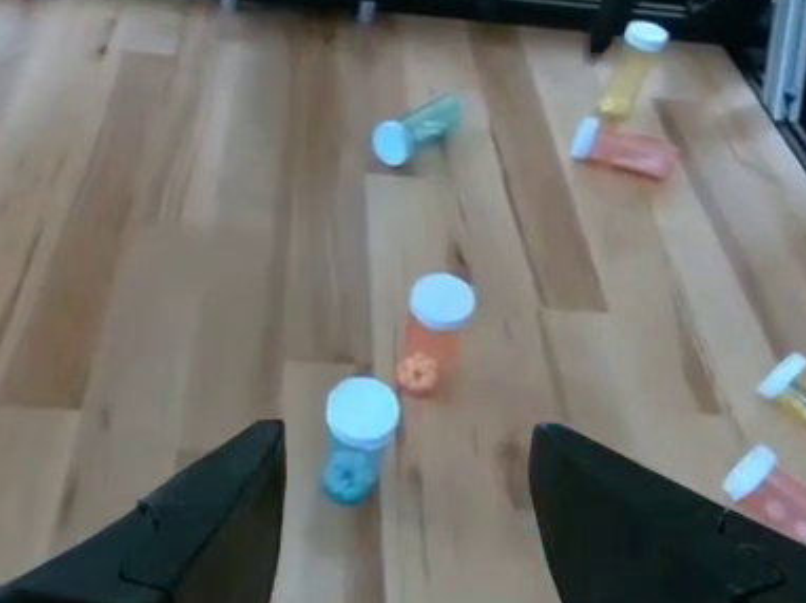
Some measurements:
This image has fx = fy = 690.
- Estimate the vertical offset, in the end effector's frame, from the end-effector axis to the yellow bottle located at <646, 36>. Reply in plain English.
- The gripper's vertical error to the yellow bottle located at <646, 36>, expressed in its own frame, is 88 mm up.
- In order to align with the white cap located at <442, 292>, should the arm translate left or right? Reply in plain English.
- The white cap located at <442, 292> lies to the gripper's right.
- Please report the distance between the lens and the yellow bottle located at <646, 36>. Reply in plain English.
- From the lens, the yellow bottle located at <646, 36> is about 441 mm away.
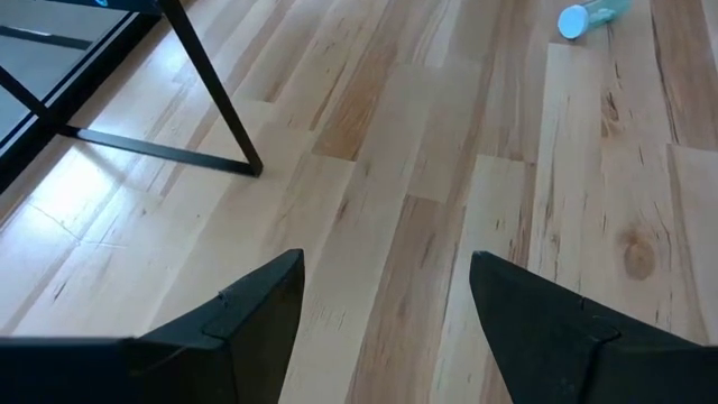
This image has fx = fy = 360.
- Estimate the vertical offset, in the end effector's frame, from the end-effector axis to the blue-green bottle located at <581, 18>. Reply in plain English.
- The gripper's vertical error to the blue-green bottle located at <581, 18>, expressed in its own frame, is 101 mm up.
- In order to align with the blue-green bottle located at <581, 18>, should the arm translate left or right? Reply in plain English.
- The blue-green bottle located at <581, 18> lies to the gripper's right.
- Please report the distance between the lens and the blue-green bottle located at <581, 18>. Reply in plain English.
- From the lens, the blue-green bottle located at <581, 18> is about 316 mm away.
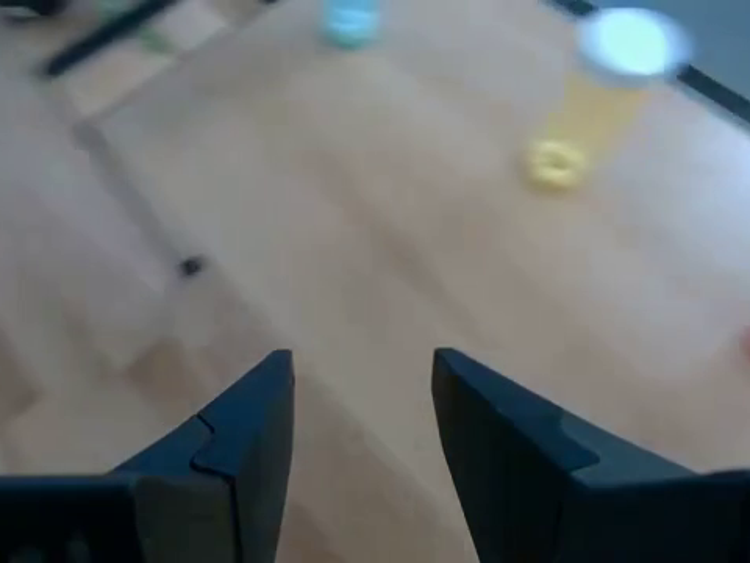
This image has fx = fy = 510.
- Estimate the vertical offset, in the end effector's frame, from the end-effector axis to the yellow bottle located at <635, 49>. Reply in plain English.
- The gripper's vertical error to the yellow bottle located at <635, 49>, expressed in its own frame, is 67 mm up.
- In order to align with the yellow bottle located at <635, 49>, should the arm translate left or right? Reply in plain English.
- The yellow bottle located at <635, 49> lies to the gripper's right.
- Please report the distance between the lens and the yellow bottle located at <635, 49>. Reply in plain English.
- From the lens, the yellow bottle located at <635, 49> is about 142 mm away.
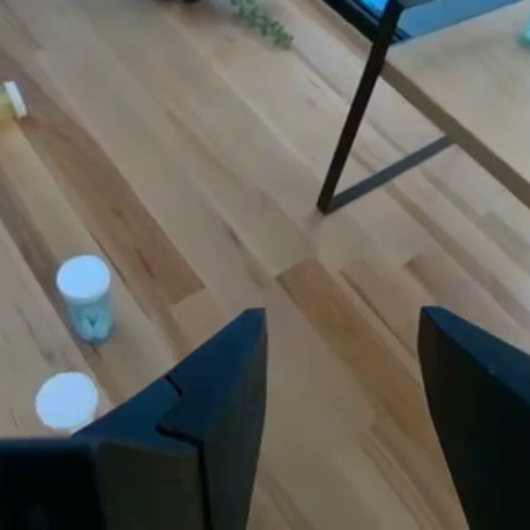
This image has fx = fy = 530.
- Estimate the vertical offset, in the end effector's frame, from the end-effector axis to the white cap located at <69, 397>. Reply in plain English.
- The gripper's vertical error to the white cap located at <69, 397>, expressed in its own frame, is 99 mm down.
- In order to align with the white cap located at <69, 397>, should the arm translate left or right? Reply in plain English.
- The white cap located at <69, 397> lies to the gripper's left.
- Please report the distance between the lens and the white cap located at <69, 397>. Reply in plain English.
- From the lens, the white cap located at <69, 397> is about 244 mm away.
